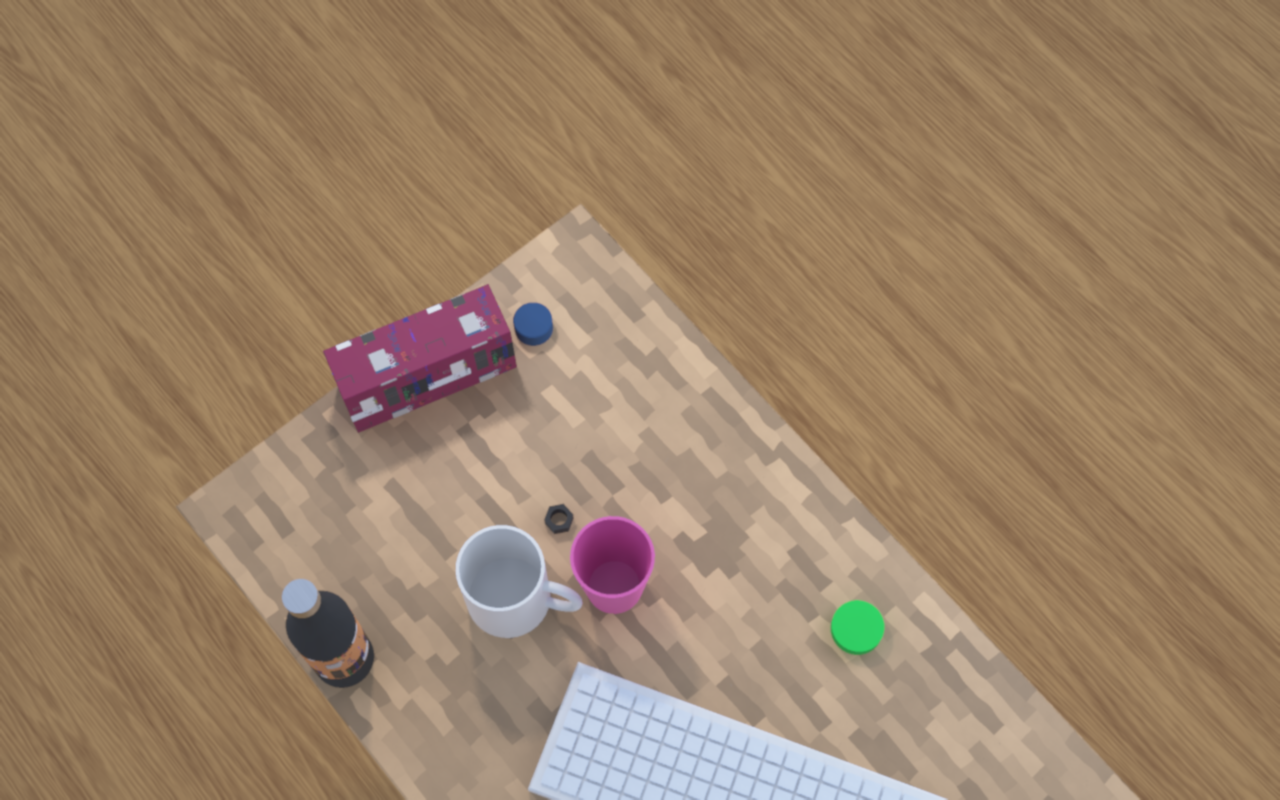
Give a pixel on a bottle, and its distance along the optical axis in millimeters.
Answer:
[327,634], 1544 millimeters

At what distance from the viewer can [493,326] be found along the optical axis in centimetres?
172.8

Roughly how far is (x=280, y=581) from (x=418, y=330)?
0.284 metres

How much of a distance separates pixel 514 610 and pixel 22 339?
1.262m

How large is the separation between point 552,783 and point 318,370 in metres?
1.061

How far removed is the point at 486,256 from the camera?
2.608 metres

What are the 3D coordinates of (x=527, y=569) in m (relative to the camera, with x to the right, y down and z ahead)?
(-0.111, 0.168, 1.729)

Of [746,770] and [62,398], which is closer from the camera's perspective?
[746,770]

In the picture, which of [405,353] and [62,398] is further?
[62,398]

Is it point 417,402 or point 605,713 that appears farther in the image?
point 417,402

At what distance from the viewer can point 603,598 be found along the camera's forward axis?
5.330 ft

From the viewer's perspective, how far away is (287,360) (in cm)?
254.8

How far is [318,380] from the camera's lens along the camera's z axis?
2536mm

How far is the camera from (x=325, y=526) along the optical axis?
1751 mm

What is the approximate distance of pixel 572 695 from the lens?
167.3 centimetres

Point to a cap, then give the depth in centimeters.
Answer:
[857,627], 169.6 centimeters

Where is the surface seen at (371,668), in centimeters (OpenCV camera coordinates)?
(-26.1, 26.1, 169.7)

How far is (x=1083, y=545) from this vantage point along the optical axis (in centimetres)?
244.1

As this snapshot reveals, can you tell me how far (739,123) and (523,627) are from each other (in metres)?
1.223
